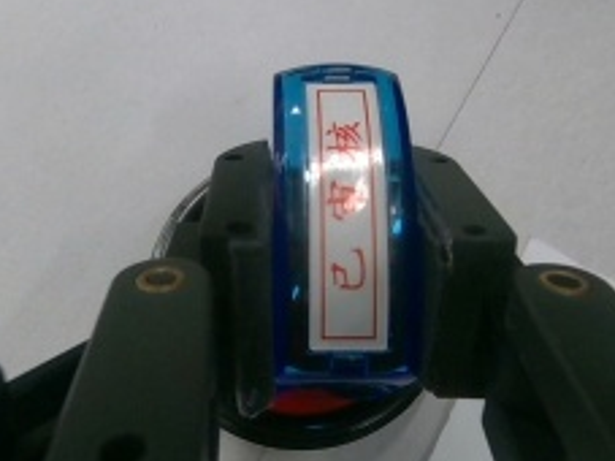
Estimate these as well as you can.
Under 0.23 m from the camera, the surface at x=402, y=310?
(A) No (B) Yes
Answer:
(B)
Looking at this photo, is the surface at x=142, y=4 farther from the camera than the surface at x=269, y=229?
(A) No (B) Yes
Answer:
(B)
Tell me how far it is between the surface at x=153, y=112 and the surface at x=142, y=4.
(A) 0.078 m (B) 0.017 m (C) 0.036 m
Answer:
(C)
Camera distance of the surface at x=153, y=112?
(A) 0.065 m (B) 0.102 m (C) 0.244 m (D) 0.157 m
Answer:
(D)
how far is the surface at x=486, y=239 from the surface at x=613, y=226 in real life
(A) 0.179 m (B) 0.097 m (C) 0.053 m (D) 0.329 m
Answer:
(B)
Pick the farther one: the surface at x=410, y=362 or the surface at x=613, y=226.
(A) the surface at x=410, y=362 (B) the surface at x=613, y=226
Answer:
(B)
